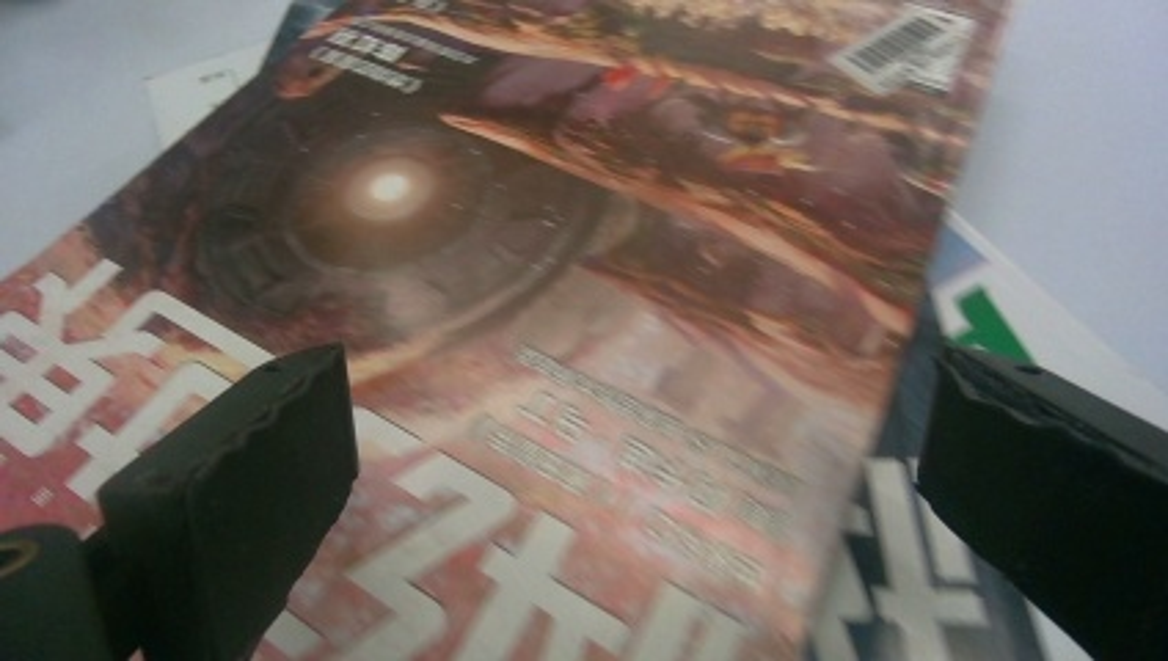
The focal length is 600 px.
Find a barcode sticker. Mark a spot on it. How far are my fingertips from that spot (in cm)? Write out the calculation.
Where the fingertips would meet: pixel (630, 364), depth ≈ 11.2 cm
Barcode sticker: pixel (913, 50), depth ≈ 16.8 cm
Ahead = object depth − fingertip depth = 16.8 − 11.2 = 5.6 cm
Right of the fingertips ≈ 8.4 cm
Down from the fingertips ≈ -8.5 cm
Total distance = √(ahead² + right² + down²) = √(5.6² + 8.4² + (-8.5)²) = 13.2 cm
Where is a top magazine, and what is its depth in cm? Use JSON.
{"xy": [590, 199], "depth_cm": 14.4}
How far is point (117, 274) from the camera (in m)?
0.14
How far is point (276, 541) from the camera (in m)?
0.07
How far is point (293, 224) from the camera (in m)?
0.14
